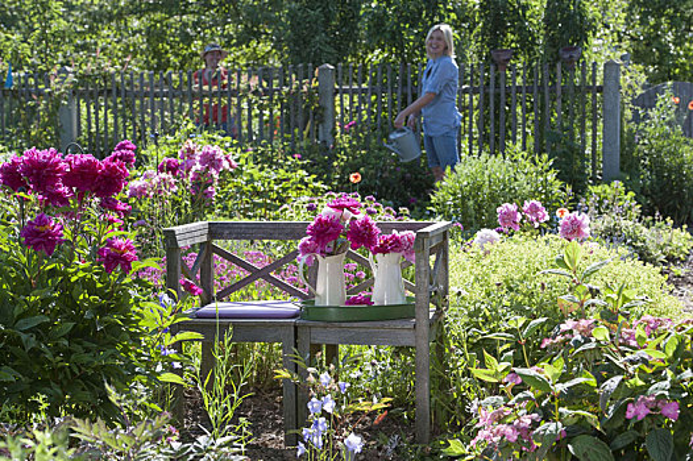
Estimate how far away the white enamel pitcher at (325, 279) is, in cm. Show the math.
Edge pixels: (320, 255), (320, 306)
Physical size ≈ 20.5 cm
Apparent size = 306 - 255 = 51 px
Focal length ≈ 860 px
Depth = focal length · physical size / apparent size = 860 · 20.5 / 51 = 345.7 cm
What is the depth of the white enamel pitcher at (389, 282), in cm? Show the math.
Edge pixels: (384, 253), (388, 305)
Physical size ≈ 20.8 cm
Apparent size = √((388 - 384)² + (305 - 253)²) = 52 px
Depth = focal length · physical size / apparent size = 860 · 20.8 / 52 = 344.0 cm
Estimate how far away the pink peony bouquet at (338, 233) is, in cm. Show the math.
Edge pixels: (298, 250), (379, 230)
Physical size ≈ 32.7 cm
Apparent size = √((379 - 298)² + (250 - 230)²) = 83 px
Depth = focal length · physical size / apparent size = 860 · 32.7 / 83 = 338.8 cm
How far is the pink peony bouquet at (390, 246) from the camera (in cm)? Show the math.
Edge pixels: (370, 249), (414, 249)
Physical size ≈ 17.2 cm
Apparent size = 414 - 370 = 44 px
Depth = focal length · physical size / apparent size = 860 · 17.2 / 44 = 336.2 cm
